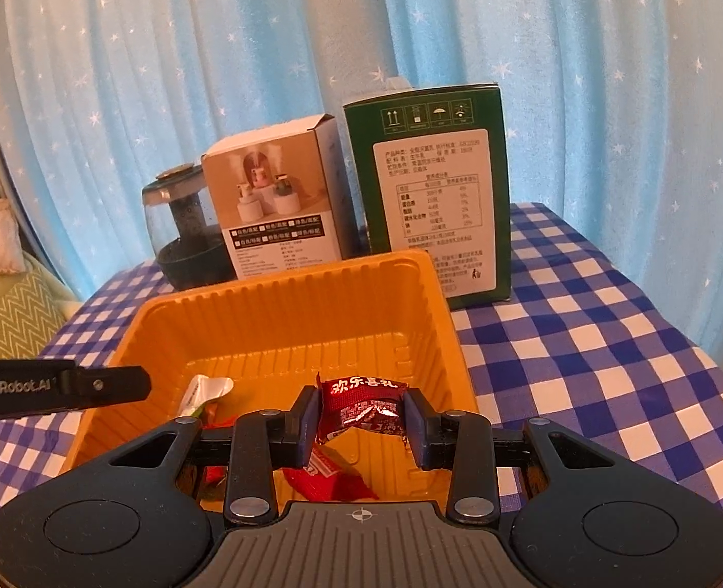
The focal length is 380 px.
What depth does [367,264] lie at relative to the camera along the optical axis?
0.310m

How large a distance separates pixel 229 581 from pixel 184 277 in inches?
19.59

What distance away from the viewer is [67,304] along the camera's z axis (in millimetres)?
1027

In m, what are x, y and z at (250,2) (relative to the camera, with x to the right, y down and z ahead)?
(-0.204, -0.542, 0.537)

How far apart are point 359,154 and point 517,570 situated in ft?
0.947

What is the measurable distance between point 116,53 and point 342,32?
575mm

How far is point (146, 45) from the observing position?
59.2cm

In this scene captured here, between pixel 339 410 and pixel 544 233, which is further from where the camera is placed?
pixel 544 233

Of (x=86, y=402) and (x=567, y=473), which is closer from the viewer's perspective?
(x=567, y=473)

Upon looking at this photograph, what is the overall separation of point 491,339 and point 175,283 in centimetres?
41.5

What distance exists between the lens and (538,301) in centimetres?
34.7

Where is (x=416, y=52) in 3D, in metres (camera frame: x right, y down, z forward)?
(0.094, -0.413, 0.557)

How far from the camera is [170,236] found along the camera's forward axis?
481 mm

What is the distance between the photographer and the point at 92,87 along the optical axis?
2.177ft

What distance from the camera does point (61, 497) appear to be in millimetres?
46

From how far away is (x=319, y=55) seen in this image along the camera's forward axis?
1.614ft

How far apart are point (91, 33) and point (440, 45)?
2.647ft

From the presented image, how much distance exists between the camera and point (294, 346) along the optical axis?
0.344m

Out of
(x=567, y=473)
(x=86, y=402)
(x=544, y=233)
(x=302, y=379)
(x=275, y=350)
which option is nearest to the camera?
(x=567, y=473)

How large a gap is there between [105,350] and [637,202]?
861 mm

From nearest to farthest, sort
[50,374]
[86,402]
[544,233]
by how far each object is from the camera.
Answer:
[50,374] → [86,402] → [544,233]

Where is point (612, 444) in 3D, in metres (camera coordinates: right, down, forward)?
(0.171, 0.101, 0.205)

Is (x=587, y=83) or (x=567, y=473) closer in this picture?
(x=567, y=473)
